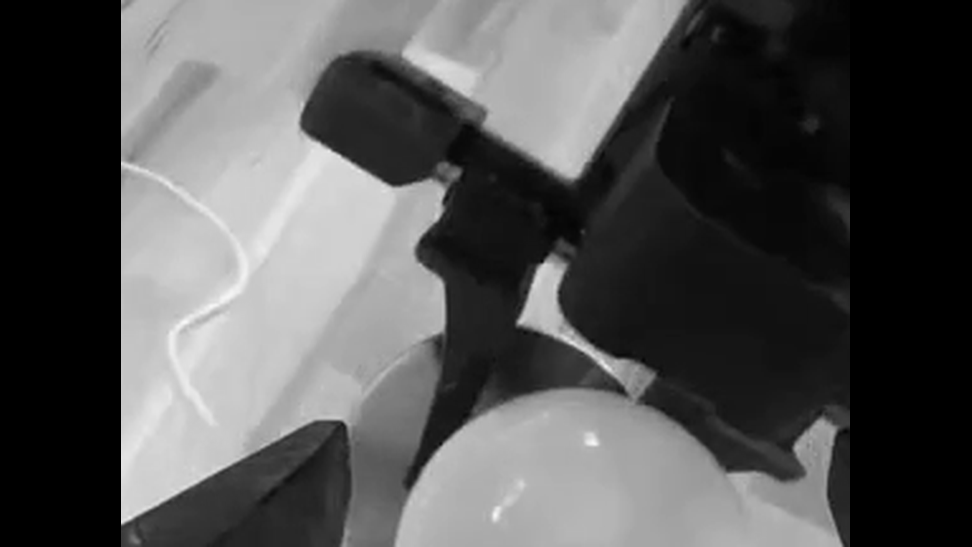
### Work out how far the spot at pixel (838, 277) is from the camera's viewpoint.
5 inches.

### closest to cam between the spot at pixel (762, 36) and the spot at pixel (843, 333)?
The spot at pixel (843, 333) is in front.

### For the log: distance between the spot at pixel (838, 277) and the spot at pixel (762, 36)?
Roughly 2 inches in a straight line.

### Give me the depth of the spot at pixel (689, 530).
Close to 5 inches.

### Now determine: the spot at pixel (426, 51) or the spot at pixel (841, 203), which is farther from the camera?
Probably the spot at pixel (426, 51).

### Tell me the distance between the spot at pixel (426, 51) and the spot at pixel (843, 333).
Somewhere around 12 inches.

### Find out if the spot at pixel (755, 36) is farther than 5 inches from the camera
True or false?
True.

